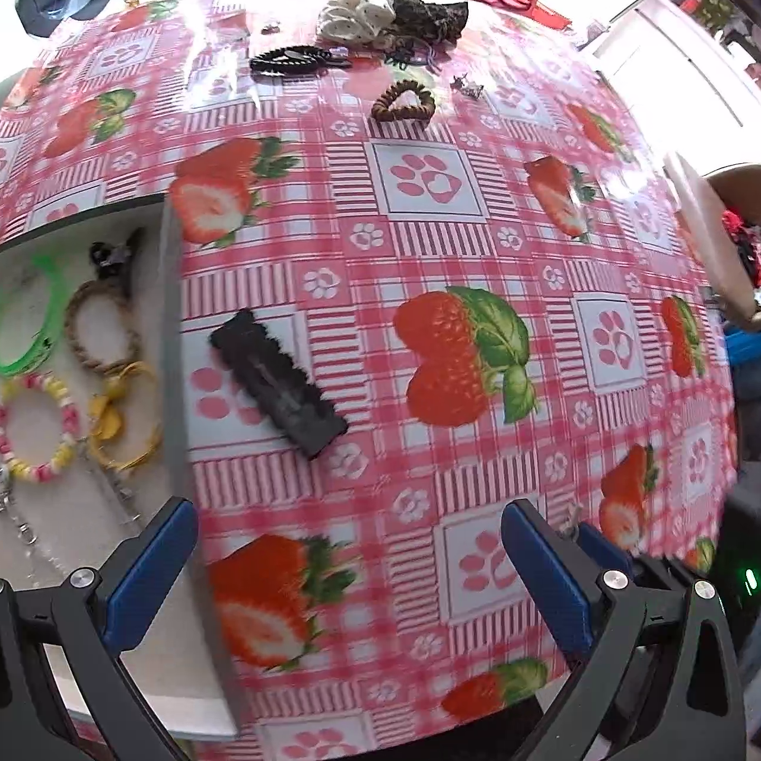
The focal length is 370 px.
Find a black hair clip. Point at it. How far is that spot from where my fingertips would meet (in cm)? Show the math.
Where the fingertips would meet: at (347, 490), depth ≈ 13.1 cm
Black hair clip: at (280, 387), depth ≈ 17.6 cm
Forward = object depth - fingertip depth = 17.6 - 13.1 = 4.5 cm
Right of the fingertips ≈ -3.3 cm
Down from the fingertips ≈ -3.8 cm
Distance = √(forward² + right² + down²) = √(4.5² + (-3.3)² + (-3.8)²) = 6.8 cm
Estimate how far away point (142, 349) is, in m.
0.168
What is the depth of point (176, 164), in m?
0.187
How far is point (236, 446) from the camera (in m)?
0.176
